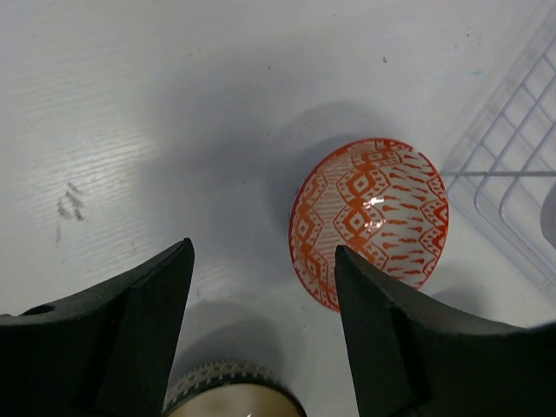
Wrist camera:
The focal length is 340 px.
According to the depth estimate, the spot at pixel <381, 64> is 0.256 metres from the camera.
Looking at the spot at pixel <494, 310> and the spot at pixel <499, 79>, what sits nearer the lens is the spot at pixel <499, 79>.
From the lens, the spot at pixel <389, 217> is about 0.259 metres away.
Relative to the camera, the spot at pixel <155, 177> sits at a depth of 0.225 metres.
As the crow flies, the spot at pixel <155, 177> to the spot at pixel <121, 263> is 0.063 metres.
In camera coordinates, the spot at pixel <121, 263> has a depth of 0.229 metres.
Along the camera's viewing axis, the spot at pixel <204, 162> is 0.232 metres out.
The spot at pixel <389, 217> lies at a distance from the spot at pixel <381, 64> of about 0.116 metres.
